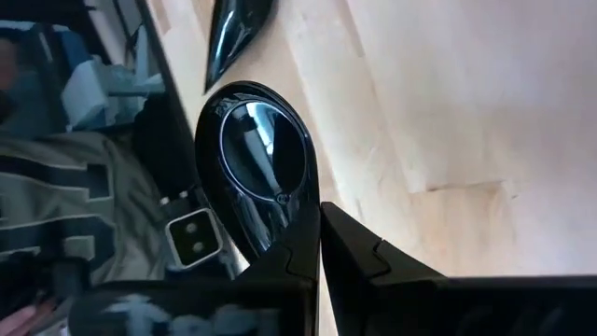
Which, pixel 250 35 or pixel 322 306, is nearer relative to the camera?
pixel 250 35

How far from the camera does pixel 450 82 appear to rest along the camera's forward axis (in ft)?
0.46

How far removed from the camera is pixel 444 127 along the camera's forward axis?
0.15 meters

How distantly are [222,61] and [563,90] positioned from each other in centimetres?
18.6

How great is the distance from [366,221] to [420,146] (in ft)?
0.20

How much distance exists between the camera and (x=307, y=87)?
193mm

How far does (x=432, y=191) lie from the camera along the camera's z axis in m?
0.16

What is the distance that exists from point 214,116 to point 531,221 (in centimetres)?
14.7

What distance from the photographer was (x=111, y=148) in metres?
0.66

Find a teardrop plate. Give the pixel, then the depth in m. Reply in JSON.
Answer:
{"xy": [256, 159], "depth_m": 0.128}

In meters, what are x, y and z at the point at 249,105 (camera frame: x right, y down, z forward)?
(-0.019, -0.025, 0.124)

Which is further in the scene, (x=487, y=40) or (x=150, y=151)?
(x=150, y=151)

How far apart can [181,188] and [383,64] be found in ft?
0.71

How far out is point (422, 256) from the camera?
17.1cm

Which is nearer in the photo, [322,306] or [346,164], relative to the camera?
[346,164]

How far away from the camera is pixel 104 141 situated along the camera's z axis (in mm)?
675

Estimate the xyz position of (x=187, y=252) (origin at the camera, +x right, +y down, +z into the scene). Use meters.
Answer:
(-0.095, 0.074, 0.261)

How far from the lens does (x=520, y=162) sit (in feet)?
0.43
